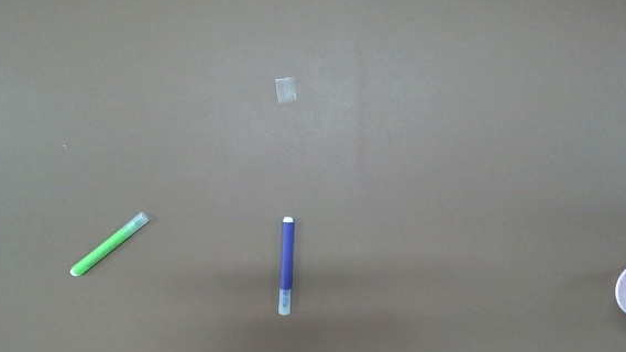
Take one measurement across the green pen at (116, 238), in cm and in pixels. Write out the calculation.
Physical span ≈ 13.1 cm
Endpoints: (73, 274), (146, 215)
Span in pixels = √((146 - 73)² + (274 - 215)²) = 94 px
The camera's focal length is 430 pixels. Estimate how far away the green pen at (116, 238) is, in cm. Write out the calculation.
Distance from the camera = focal length · physical span / span in pixels = 430 · 13.1 / 94 = 59.9 cm
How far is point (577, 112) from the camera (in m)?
0.529
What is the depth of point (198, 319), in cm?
59.1
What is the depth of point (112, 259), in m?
0.583
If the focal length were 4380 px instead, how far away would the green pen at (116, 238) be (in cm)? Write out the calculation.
Distance from the camera = focal length · physical span / span in pixels = 4380 · 13.1 / 94 = 610.4 cm
